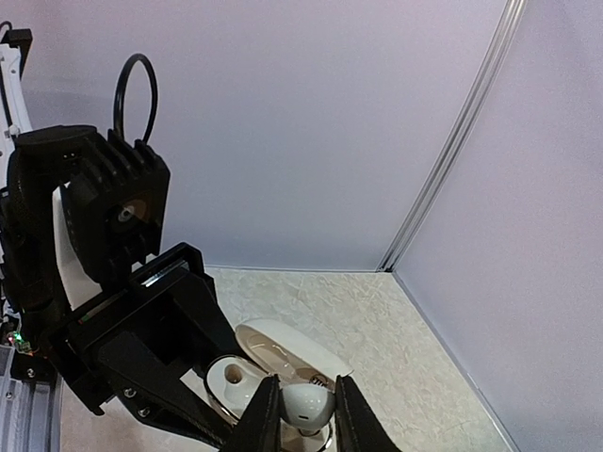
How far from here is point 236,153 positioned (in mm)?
551

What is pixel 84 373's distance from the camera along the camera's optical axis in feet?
0.400

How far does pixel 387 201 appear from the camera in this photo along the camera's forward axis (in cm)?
74.6

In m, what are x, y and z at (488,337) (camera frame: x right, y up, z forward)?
(0.385, -0.234, 0.564)

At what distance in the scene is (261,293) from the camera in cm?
59.8

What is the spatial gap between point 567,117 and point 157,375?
2.286ft

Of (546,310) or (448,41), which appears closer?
(546,310)

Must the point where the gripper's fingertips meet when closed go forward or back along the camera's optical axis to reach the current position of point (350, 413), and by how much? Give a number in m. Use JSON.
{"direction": "back", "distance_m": 0.024}

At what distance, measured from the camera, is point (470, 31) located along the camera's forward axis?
21.27 inches

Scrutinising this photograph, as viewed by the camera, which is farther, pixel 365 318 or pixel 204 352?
pixel 365 318

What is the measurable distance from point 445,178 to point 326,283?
0.381 meters

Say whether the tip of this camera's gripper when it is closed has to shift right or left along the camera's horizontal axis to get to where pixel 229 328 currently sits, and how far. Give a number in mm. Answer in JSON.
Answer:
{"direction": "left", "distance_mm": 34}

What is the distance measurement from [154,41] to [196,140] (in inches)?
7.18

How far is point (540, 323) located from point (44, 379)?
0.796 metres

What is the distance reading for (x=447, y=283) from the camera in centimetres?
68.5

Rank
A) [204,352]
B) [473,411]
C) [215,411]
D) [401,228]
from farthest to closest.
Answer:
[401,228]
[473,411]
[204,352]
[215,411]

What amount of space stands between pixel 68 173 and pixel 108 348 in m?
0.109

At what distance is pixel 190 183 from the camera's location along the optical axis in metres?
0.553

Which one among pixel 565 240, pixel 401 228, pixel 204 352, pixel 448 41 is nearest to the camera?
pixel 204 352

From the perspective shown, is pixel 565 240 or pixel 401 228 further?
pixel 401 228

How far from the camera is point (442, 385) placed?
528mm

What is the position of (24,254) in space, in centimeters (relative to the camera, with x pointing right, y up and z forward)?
(-20.7, -2.2, 17.7)

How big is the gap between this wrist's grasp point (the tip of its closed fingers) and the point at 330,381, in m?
0.013

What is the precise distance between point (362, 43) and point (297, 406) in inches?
22.42

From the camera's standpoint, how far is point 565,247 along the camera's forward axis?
441 mm

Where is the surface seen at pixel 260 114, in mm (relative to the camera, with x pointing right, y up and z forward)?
(-72, 188, 523)

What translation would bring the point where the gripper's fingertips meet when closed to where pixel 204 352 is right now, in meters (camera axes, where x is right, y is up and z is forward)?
(-0.049, -0.009, 0.050)
